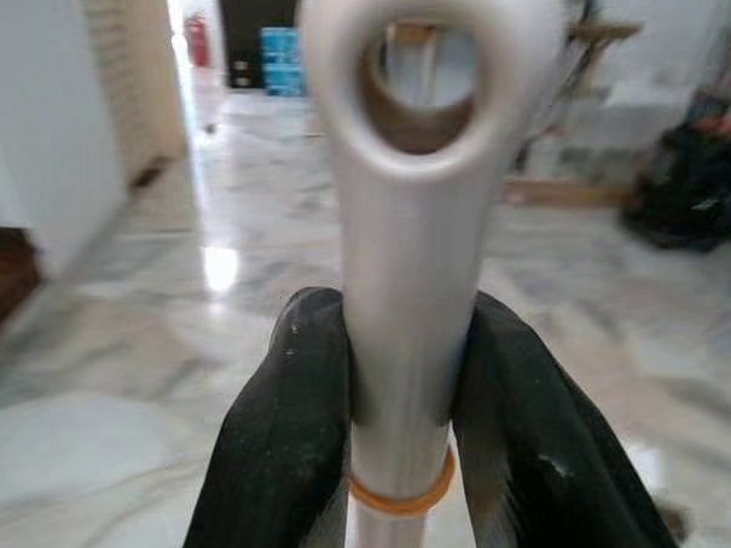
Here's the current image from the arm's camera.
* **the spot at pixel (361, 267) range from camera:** 7.0 centimetres
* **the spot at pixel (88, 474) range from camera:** 88.9 centimetres
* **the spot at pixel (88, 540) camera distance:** 80.7 centimetres
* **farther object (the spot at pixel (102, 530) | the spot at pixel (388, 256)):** The spot at pixel (102, 530)
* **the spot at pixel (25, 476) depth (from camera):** 88.7 centimetres
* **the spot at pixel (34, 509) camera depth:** 84.1 centimetres
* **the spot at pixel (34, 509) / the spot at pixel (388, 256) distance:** 104.8 centimetres
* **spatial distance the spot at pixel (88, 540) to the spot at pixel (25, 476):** 19.2 centimetres
